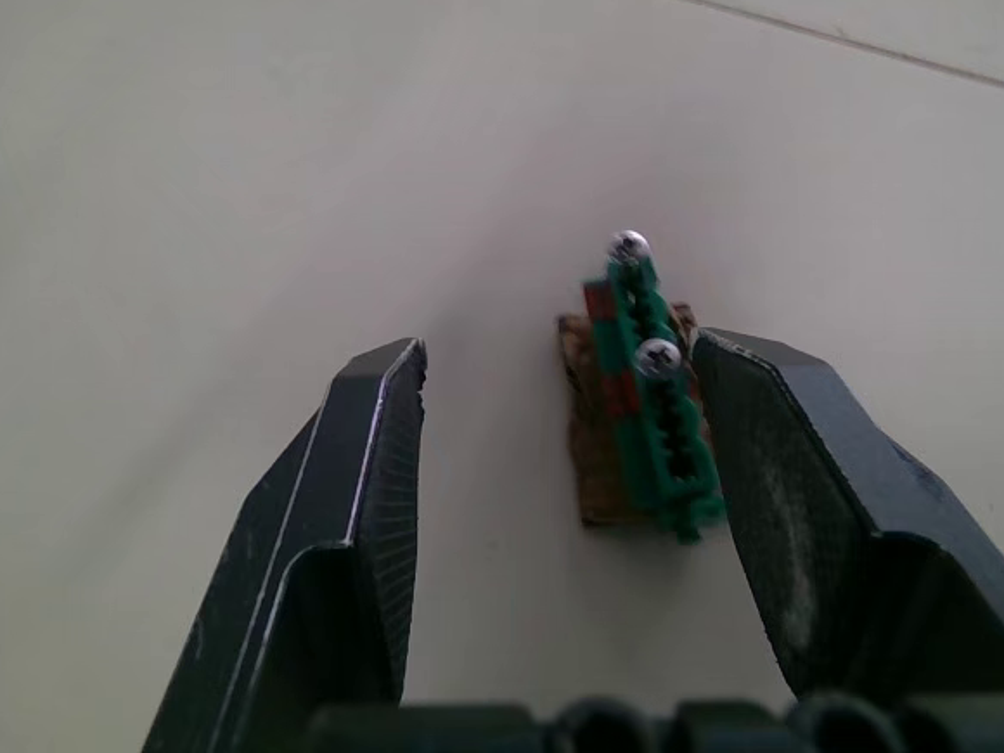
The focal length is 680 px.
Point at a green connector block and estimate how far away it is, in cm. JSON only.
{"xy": [665, 454], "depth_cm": 10.2}
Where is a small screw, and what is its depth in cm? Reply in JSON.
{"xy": [658, 355], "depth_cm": 11.0}
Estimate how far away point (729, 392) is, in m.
0.096
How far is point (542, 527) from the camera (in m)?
0.106
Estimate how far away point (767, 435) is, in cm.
7.7
